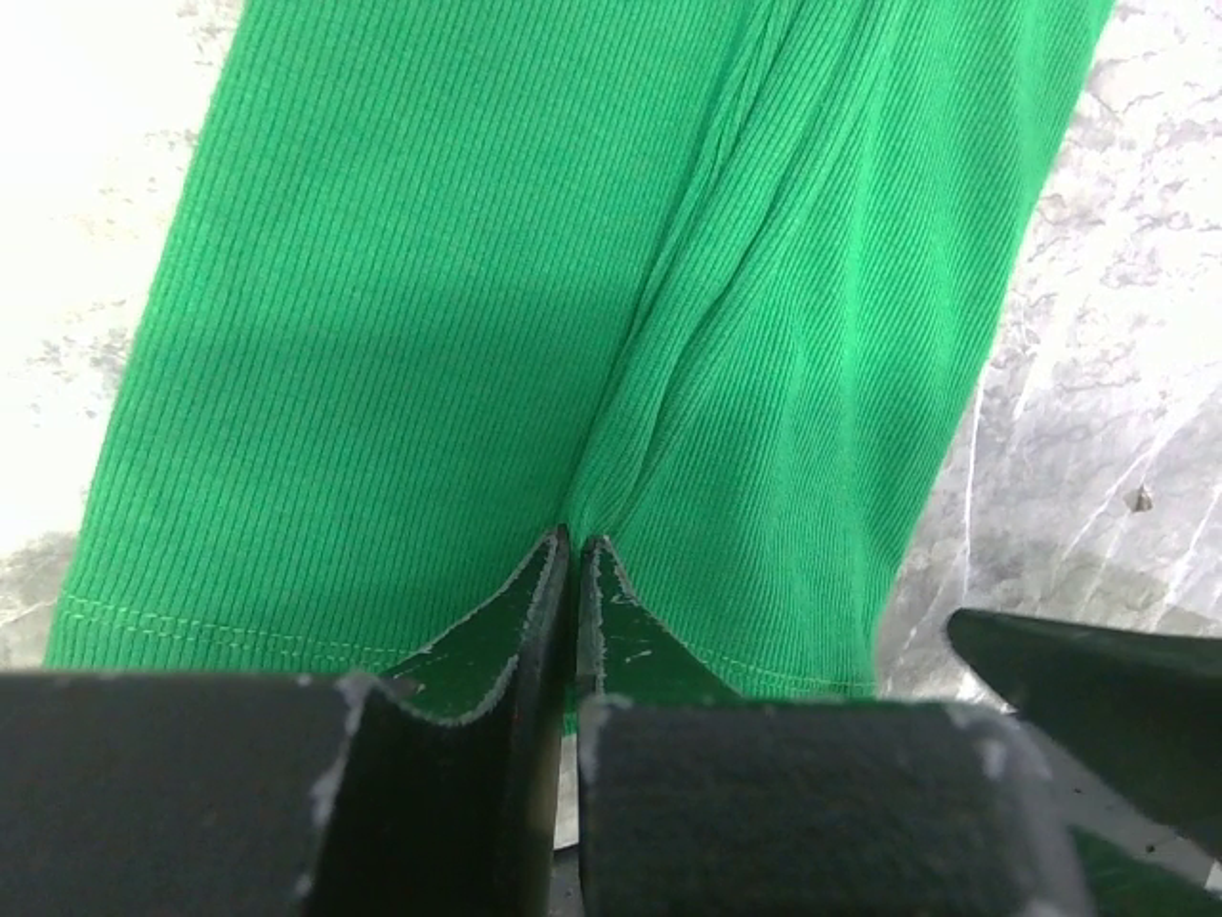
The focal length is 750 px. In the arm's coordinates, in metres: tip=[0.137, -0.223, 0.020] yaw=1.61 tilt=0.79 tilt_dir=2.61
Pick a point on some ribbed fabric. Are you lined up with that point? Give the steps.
Ribbed fabric: at (646, 276)
Where the gripper would land if lowered straight down: (567, 544)
Offset right in the image ≈ 0.017 m
Offset up in the image ≈ 0.053 m
Image right, in the arm's axes = (cos(yaw), sin(yaw)) = (cos(1.61), sin(1.61)) = (-0.039, 0.999)
Image up, in the arm's axes = (-sin(yaw), cos(yaw)) = (-0.999, -0.039)
Move = offset right * image right + offset up * image up = 0.017 * (-0.039, 0.999) + 0.053 * (-0.999, -0.039) = (-0.054, 0.015) m
New position = tip + move = (0.137, -0.223) + (-0.054, 0.015) = (0.083, -0.208) m
Length of the move = sqrt((-0.054)^2 + 0.015^2) = 0.056 m
Lined up (within 0.02 m)? 0.056 >= 0.02, so no
